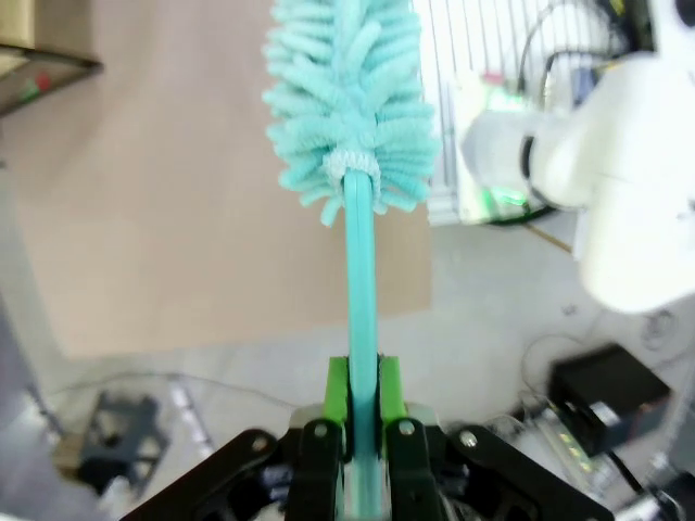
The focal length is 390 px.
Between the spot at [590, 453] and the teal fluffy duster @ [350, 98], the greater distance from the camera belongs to the spot at [590, 453].
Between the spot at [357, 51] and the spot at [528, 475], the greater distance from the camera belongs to the spot at [357, 51].
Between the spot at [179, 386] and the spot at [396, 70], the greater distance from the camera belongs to the spot at [179, 386].
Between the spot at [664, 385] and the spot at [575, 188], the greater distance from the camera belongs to the spot at [664, 385].
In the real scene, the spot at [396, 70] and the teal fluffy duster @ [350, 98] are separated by twenty-one millimetres, point to point.
